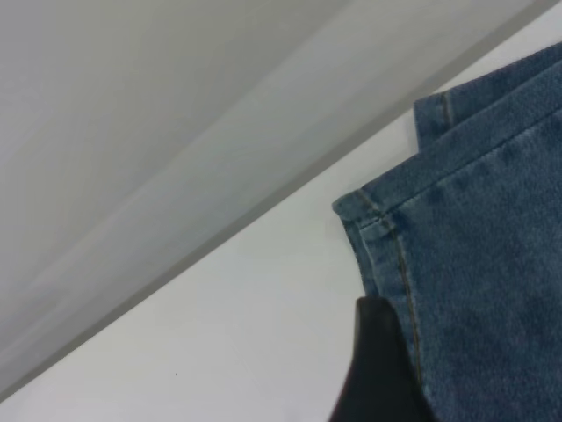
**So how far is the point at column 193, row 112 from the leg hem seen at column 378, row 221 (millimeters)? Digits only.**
123

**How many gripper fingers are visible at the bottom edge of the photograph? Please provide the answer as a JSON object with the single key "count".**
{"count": 1}

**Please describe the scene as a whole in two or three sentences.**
A piece of folded or layered blue denim with stitched edges lies on a plain white surface at the right of the view. A smooth, pale grey area runs diagonally across the upper left, and a dark, out-of-focus gripper finger extends upward from the bottom edge.

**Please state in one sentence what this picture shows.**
The picture shows part of a blue denim item with stitched edges lying on a white surface, with a dark, blurred gripper finger in front of it.

